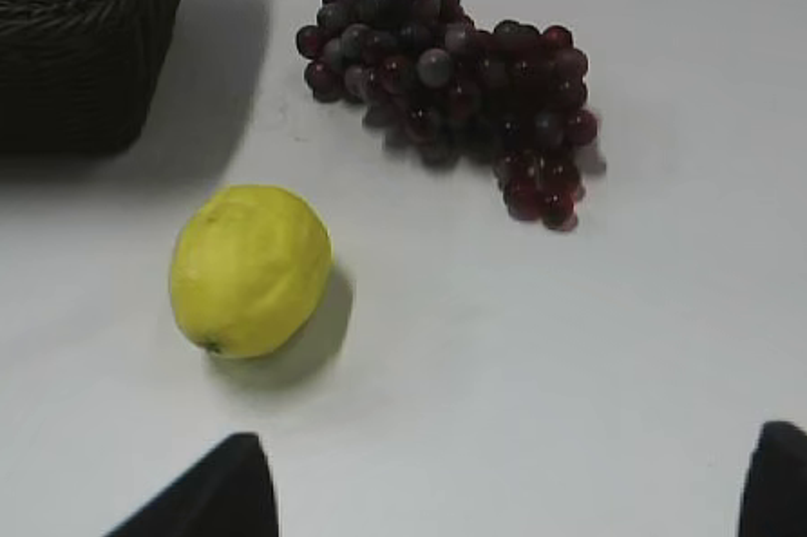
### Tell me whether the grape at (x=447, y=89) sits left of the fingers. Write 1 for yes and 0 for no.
1

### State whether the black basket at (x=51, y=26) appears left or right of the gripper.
left

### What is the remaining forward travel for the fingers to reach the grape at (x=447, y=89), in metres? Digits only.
0.37

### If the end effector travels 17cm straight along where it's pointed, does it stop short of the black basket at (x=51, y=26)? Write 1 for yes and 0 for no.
1

